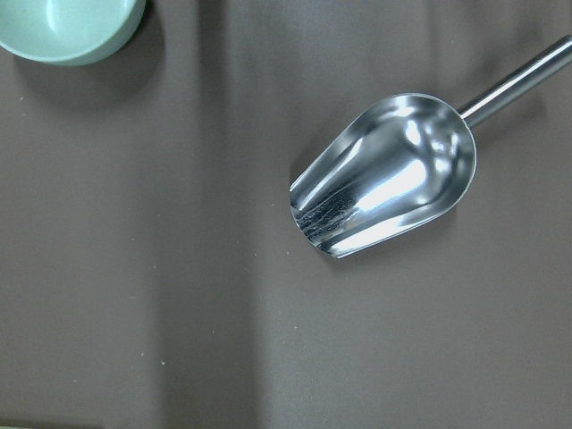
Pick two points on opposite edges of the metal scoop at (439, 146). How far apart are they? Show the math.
Physical size ≈ 8.4 cm
Edges: (418, 93), (461, 198)
Apparent size = √((461 − 418)² + (198 − 93)²) = 113 px
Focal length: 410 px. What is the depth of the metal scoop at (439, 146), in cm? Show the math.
Distance from the camera = focal length × physical size ÷ apparent size = 410 × 8.4 ÷ 113 = 30.5 cm
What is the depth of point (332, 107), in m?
0.344
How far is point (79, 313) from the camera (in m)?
0.353
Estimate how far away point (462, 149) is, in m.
0.304
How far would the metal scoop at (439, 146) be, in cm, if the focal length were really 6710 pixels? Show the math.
Distance from the camera = focal length × physical size ÷ apparent size = 6710 × 8.4 ÷ 113 = 498.8 cm
